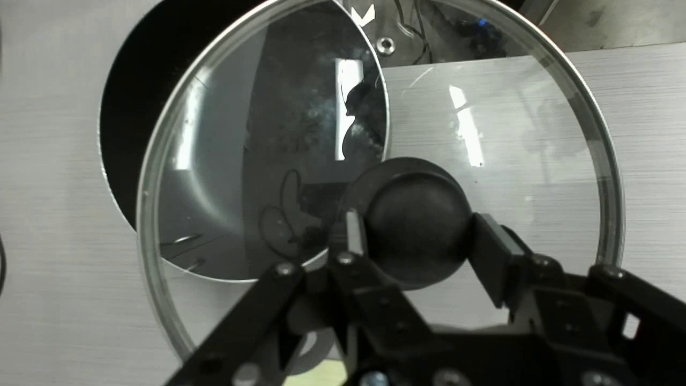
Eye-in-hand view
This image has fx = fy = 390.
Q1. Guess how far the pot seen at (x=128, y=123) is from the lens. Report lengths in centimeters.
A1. roughly 33.6 centimetres

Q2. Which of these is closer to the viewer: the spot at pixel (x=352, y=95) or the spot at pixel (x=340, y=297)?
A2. the spot at pixel (x=340, y=297)

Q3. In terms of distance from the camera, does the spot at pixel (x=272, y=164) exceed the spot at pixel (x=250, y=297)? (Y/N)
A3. Y

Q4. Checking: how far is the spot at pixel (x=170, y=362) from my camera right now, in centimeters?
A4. roughly 44.4 centimetres

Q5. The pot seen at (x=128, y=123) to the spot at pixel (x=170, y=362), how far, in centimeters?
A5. roughly 27.4 centimetres

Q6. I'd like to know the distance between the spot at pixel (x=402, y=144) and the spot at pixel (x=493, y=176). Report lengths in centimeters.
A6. roughly 9.3 centimetres

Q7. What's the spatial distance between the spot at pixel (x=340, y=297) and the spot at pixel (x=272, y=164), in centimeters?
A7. roughly 11.5 centimetres

